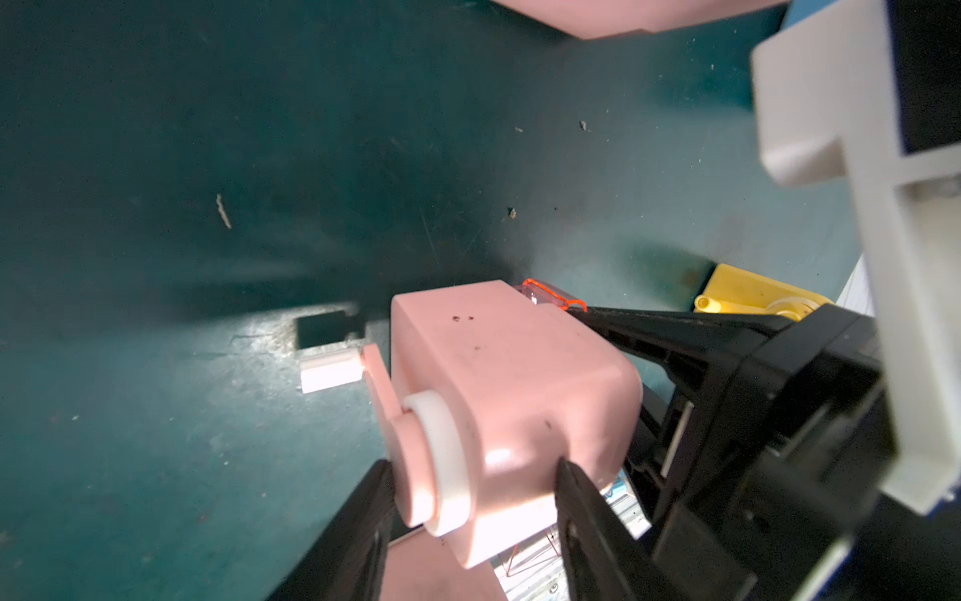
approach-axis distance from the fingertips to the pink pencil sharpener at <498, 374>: 0.4 in
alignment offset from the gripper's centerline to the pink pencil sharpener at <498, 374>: right: 0.2 in, then up: 1.1 in
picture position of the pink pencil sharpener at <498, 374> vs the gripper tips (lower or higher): higher
